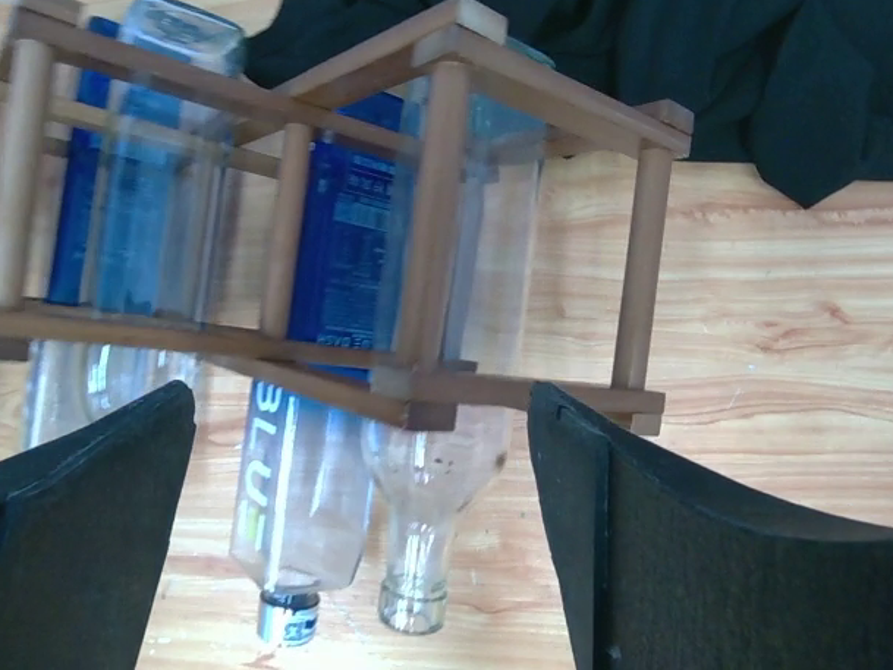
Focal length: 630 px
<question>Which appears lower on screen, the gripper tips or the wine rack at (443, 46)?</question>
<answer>In the image, the gripper tips appear lower than the wine rack at (443, 46).</answer>
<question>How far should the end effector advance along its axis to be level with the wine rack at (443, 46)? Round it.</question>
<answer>10 centimeters along the approach axis.</answer>
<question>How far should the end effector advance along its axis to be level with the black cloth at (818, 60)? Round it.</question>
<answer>24 centimeters along the approach axis.</answer>
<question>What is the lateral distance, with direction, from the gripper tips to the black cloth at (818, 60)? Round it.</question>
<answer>My estimate is 24 centimeters to the right.</answer>
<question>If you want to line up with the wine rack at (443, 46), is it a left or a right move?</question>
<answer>Right, judging by the image.</answer>
